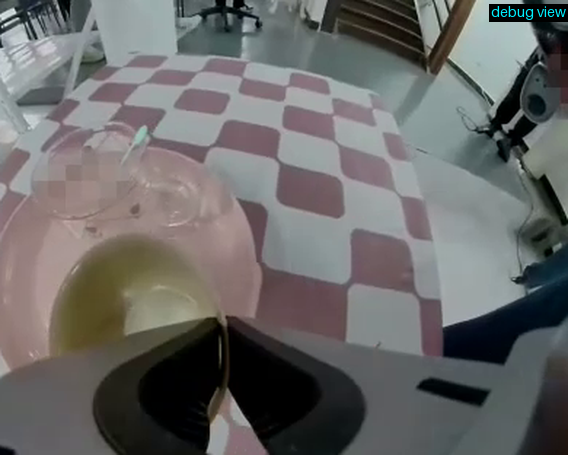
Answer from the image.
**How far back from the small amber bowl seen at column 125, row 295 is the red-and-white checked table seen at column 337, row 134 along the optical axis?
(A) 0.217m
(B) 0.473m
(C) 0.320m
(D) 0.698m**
(A)

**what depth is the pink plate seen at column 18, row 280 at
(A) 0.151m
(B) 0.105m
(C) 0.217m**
(B)

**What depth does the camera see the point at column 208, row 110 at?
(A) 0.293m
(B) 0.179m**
(A)

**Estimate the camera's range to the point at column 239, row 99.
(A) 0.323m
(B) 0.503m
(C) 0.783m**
(A)

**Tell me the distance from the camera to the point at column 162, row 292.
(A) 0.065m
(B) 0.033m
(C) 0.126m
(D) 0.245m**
(C)

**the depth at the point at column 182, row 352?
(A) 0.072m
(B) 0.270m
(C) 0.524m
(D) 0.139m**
(A)

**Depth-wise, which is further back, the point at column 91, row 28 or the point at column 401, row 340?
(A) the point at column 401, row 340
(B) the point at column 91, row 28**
(B)

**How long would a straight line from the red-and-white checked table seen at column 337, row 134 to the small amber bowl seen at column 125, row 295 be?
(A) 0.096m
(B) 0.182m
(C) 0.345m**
(C)

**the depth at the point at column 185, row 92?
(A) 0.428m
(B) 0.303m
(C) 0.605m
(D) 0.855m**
(B)

